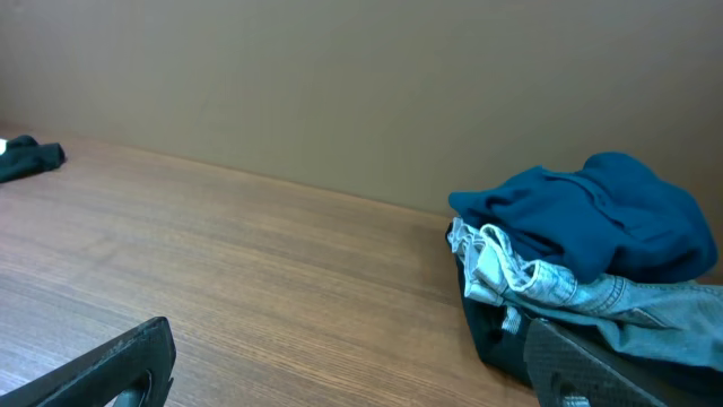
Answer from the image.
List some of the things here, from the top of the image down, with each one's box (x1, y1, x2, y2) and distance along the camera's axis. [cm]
1. black cloth: [0, 135, 66, 183]; 60.2 cm
2. blue folded cloth: [448, 153, 717, 283]; 33.6 cm
3. light blue denim jeans: [447, 217, 723, 371]; 32.8 cm
4. black cloth: [455, 257, 723, 406]; 31.7 cm

